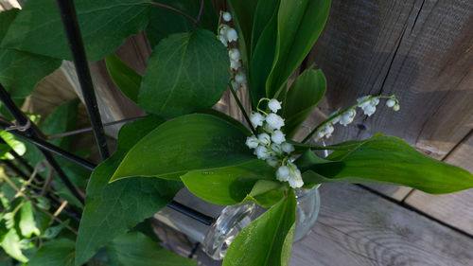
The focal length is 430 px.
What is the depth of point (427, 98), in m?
0.430
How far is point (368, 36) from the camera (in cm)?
39.8
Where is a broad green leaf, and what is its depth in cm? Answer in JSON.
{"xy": [119, 196], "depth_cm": 37.7}
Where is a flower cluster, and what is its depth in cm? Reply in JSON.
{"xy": [273, 144], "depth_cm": 34.5}
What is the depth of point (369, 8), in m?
0.377
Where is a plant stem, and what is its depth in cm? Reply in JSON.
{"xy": [342, 113], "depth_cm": 36.5}
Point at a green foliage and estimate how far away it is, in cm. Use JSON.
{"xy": [186, 148], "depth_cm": 32.4}
